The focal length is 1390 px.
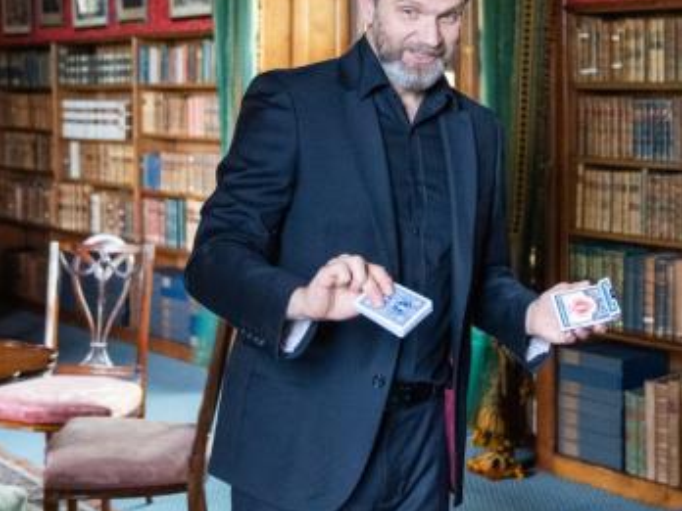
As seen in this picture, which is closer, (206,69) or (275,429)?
(275,429)

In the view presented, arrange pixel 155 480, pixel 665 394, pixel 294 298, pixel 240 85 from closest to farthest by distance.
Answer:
pixel 294 298, pixel 155 480, pixel 665 394, pixel 240 85

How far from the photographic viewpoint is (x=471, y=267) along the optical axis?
2345mm

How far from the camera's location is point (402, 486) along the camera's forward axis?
7.65 ft

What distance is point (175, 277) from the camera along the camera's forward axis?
8.58 metres

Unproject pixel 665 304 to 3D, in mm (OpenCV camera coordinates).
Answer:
(1266, 192, 5388)

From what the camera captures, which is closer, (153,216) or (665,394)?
(665,394)

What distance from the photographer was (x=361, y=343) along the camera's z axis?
225 centimetres

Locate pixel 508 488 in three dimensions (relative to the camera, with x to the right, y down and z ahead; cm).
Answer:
(68, 94, 563)

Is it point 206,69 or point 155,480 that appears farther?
point 206,69

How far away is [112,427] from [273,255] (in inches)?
91.6

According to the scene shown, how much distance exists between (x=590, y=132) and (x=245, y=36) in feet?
8.61

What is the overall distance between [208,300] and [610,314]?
0.64 metres

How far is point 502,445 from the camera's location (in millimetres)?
5847

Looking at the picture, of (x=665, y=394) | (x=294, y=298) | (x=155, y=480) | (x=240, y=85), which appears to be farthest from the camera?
(x=240, y=85)

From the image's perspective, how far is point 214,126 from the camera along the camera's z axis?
26.9 ft

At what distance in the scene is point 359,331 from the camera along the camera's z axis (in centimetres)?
226

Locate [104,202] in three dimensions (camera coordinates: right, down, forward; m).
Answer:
(-1.55, -0.35, 9.22)

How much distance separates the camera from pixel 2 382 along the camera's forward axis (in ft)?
15.4

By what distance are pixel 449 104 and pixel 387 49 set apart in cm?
18

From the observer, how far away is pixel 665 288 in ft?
17.7

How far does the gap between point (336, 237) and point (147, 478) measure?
2121 millimetres

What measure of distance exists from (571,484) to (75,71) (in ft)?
17.2
